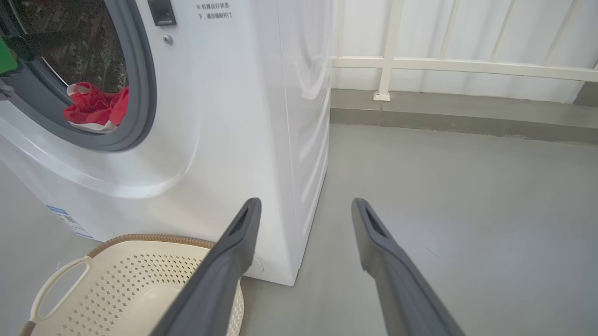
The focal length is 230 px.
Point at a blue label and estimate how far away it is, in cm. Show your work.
Position in the image: (65, 219)
Endpoints: (54, 207), (87, 237)
Span in pixels = sqrt((87 - 54)^2 + (237 - 207)^2) = 45 px
Physical span ≈ 10.0 cm
Distance from the camera = focal length * physical span / span in pixels = 230 * 10.0 / 45 = 51.1 cm
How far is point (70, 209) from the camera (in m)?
0.444
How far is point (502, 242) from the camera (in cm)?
47.3
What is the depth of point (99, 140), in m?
0.320
